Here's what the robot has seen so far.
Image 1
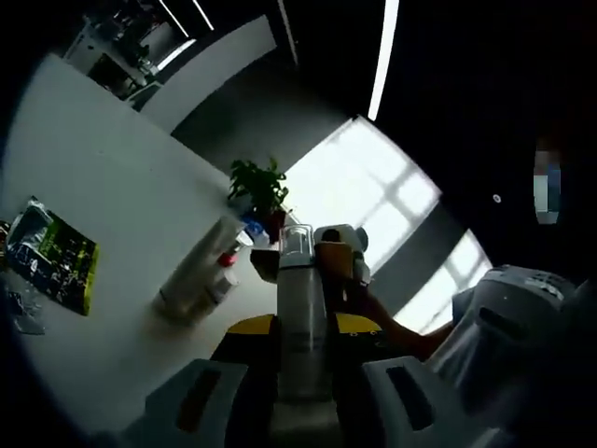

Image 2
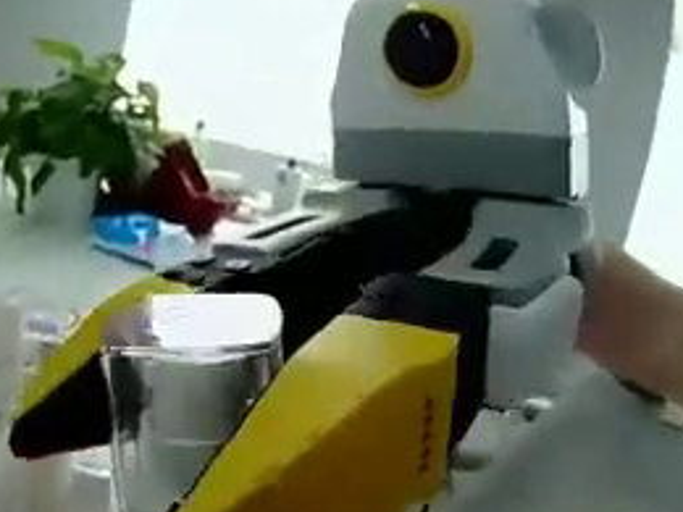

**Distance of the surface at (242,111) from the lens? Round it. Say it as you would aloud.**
two hundred forty centimetres

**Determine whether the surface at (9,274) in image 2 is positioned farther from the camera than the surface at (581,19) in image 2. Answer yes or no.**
yes

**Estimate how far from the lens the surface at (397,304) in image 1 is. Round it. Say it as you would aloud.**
two hundred twenty-three centimetres

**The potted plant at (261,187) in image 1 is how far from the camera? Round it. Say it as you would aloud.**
one hundred two centimetres

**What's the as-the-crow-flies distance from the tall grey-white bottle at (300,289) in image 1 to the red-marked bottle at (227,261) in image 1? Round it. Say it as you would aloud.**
eighteen centimetres

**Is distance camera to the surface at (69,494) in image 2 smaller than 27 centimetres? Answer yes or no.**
yes

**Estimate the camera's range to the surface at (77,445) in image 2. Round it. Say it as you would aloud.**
nine centimetres

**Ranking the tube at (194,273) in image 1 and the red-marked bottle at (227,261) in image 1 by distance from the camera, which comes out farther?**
the red-marked bottle

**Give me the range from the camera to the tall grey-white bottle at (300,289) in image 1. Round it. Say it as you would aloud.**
eleven centimetres

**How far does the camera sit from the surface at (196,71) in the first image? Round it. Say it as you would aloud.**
one hundred seventy-six centimetres

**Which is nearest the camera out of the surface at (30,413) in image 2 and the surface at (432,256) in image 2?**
the surface at (30,413) in image 2

